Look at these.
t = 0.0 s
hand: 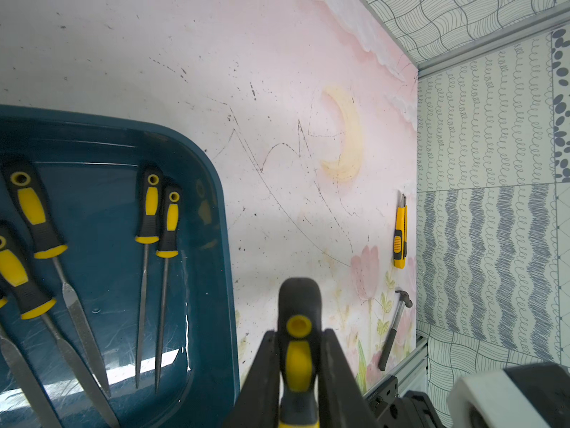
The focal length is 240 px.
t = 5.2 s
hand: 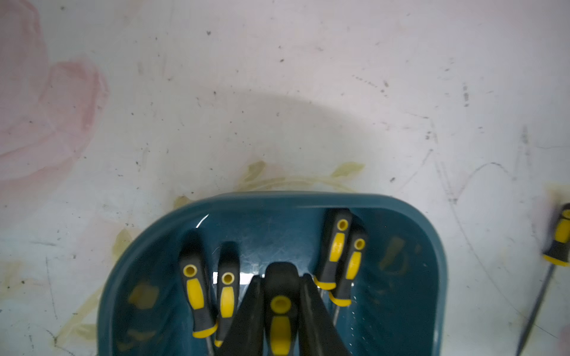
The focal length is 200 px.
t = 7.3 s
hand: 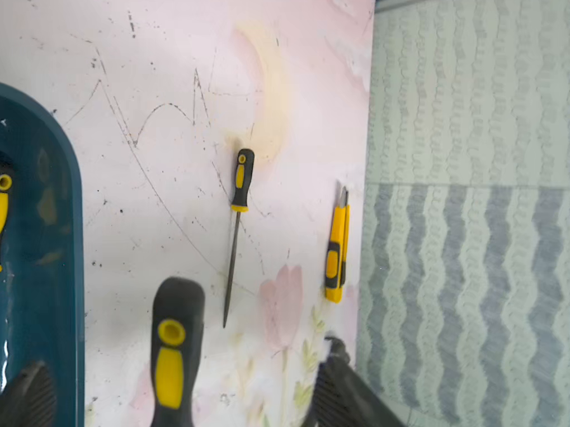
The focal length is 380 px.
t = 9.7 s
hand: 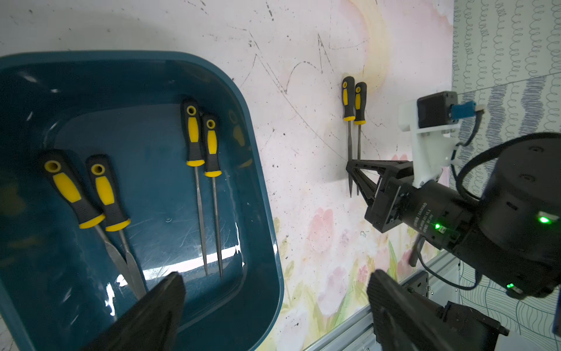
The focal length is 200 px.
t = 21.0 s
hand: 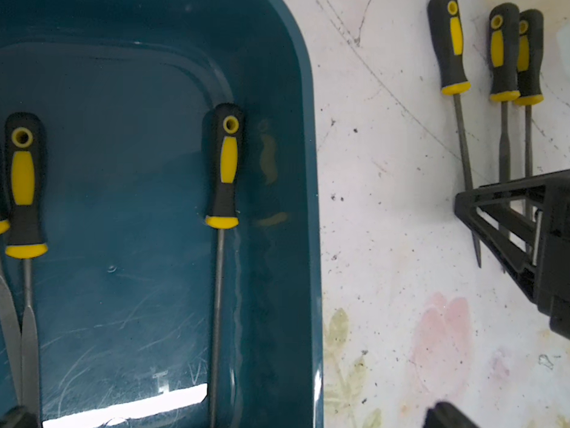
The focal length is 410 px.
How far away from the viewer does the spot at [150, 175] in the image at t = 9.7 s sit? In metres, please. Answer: Close to 0.190 metres.
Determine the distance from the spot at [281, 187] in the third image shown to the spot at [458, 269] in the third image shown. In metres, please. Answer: The distance is about 0.387 metres.
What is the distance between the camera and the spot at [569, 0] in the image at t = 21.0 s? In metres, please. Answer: Its depth is about 0.350 metres.
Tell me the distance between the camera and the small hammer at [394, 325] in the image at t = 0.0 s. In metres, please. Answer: Maybe 0.526 metres.
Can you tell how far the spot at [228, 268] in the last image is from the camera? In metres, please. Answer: About 0.228 metres.
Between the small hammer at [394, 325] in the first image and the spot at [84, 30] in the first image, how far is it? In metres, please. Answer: Estimated: 0.638 metres.
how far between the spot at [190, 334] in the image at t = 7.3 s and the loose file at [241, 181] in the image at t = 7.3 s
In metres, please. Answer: approx 0.286 metres
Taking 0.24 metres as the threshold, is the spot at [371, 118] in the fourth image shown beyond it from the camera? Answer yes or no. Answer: Yes.
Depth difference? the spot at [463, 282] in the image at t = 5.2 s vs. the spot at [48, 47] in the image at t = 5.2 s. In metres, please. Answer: 0.083 metres behind.
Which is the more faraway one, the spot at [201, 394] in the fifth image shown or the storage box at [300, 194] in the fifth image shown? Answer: The spot at [201, 394] in the fifth image shown, I'd say.
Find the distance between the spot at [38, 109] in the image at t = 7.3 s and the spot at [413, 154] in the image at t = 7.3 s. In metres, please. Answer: About 0.708 metres.
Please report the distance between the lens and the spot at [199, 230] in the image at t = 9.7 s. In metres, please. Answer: Its depth is about 0.215 metres.
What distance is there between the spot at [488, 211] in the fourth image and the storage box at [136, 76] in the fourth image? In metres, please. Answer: 0.288 metres or so.
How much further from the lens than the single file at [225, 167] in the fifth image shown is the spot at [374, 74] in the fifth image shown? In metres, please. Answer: Depth difference is 0.060 metres.
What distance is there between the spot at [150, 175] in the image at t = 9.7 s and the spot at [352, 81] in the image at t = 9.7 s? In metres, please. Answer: Straight line: 0.293 metres.
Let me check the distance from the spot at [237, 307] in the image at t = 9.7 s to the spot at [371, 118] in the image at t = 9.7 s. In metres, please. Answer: Around 0.342 metres, point to point.
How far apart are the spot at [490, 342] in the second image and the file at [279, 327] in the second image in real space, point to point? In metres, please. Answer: roughly 0.290 metres
